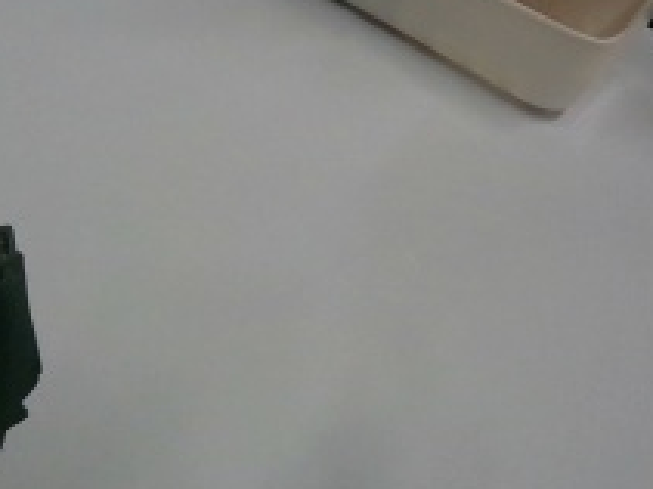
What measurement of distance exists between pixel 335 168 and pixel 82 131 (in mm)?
107

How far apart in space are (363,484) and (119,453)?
0.07m

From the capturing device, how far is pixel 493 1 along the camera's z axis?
0.35m

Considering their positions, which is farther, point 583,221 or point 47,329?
point 583,221

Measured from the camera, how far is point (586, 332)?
0.27m

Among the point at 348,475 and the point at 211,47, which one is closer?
the point at 348,475

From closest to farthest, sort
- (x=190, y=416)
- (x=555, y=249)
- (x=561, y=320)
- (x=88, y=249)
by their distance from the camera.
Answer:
(x=190, y=416), (x=88, y=249), (x=561, y=320), (x=555, y=249)

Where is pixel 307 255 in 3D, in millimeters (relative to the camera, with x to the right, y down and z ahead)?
(-7, 4, 252)

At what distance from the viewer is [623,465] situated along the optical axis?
0.736ft

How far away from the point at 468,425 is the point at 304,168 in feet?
0.42

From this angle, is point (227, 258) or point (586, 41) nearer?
point (227, 258)

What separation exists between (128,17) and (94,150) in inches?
4.35

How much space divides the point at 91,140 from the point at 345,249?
0.11 m

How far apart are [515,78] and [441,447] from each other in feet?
0.76

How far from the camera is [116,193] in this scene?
0.25 meters

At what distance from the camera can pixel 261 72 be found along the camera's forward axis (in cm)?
33.5

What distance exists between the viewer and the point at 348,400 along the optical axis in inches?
8.34

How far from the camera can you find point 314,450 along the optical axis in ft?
0.65

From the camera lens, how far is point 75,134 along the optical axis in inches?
10.38

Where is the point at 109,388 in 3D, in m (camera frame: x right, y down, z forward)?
(-0.063, 0.042, 0.192)

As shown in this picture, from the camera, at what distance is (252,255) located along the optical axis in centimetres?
24.4

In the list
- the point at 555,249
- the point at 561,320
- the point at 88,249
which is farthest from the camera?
the point at 555,249

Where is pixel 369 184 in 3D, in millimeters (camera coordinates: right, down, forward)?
(18, -26, 293)
